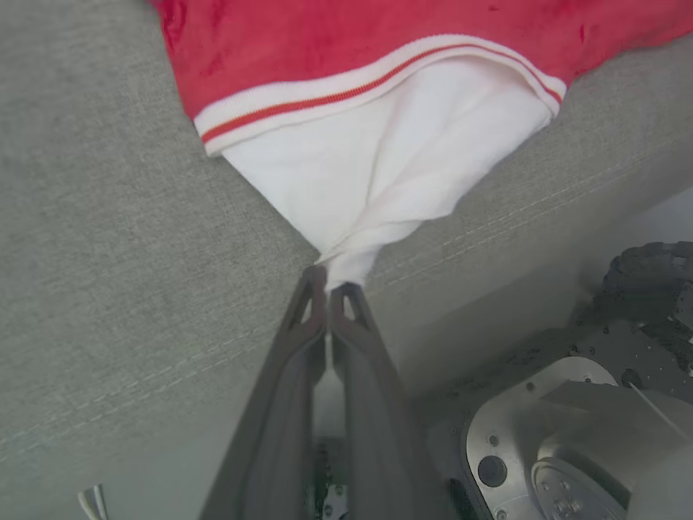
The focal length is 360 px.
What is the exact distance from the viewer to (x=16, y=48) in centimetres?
14.1

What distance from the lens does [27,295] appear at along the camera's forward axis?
5.45 inches

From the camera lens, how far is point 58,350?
14.3 cm

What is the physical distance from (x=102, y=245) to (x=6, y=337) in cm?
5.5

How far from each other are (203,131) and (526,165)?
0.156 meters

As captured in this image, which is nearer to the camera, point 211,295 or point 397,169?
point 397,169

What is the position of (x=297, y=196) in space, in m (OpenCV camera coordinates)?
(-0.019, -0.025, 0.139)

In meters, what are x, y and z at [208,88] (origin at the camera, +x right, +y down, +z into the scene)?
(-0.052, -0.065, 0.131)

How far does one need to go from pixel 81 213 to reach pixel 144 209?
2.4 cm

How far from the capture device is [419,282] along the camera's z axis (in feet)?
0.620

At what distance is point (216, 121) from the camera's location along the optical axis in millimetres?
134

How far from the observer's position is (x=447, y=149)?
0.436ft

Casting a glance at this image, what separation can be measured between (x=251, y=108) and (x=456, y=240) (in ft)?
0.386

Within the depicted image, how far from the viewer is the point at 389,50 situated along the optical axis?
0.136 metres

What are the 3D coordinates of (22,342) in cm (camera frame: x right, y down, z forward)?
(-13.2, 3.4, 14.1)

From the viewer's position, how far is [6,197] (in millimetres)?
135

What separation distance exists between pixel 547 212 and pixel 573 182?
0.021 metres

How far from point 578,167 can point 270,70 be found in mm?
168

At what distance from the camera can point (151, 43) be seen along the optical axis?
14.6 centimetres
